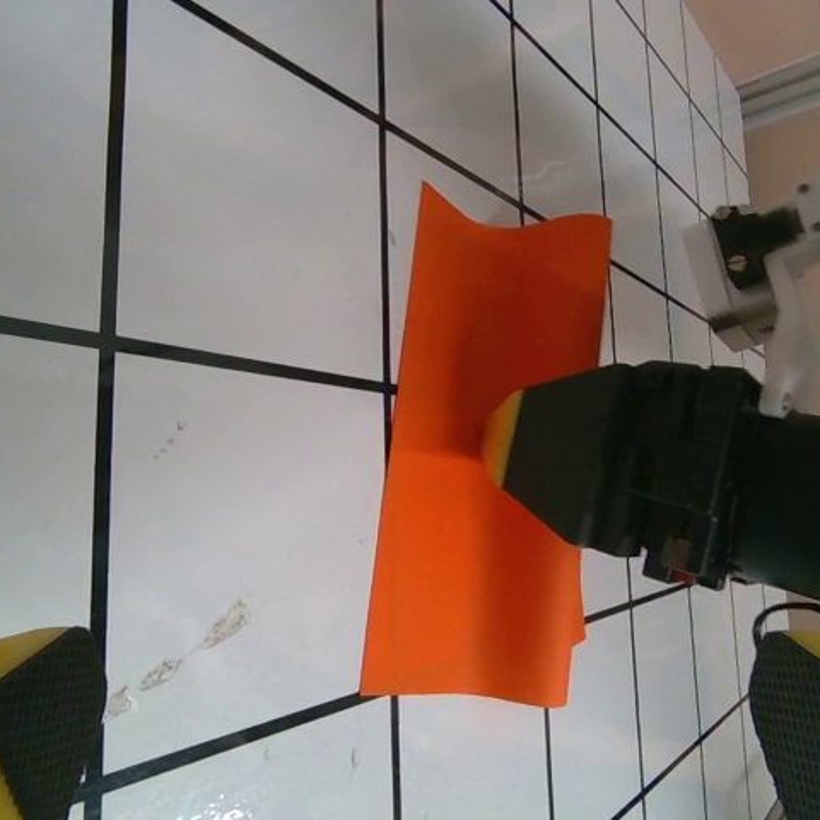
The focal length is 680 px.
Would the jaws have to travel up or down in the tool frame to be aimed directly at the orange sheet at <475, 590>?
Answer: Down
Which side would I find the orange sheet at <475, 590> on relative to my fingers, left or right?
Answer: Right
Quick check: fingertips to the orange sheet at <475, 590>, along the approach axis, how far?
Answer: About 13.3 centimeters
